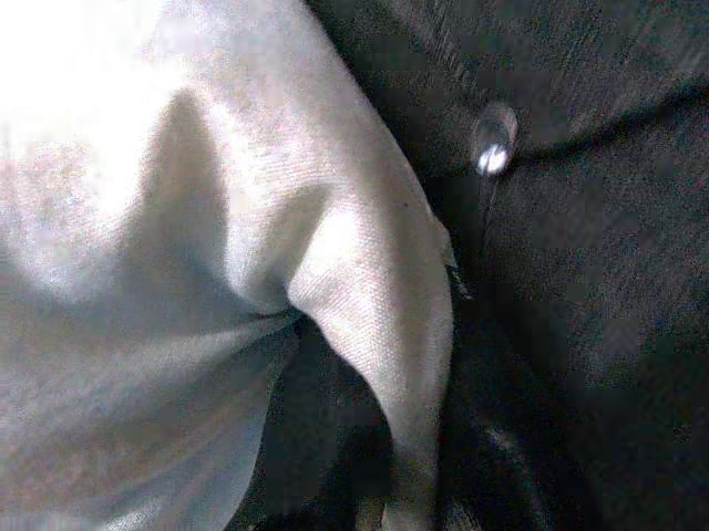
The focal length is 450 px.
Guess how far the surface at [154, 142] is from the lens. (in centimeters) 5.6 cm
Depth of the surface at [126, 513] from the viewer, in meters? 0.077 m
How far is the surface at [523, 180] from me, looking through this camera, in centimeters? 7.3 cm
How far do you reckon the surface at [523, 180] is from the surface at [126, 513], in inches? 3.5 in
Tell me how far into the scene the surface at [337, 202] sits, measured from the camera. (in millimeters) 57 mm
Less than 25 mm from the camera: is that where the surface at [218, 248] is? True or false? False
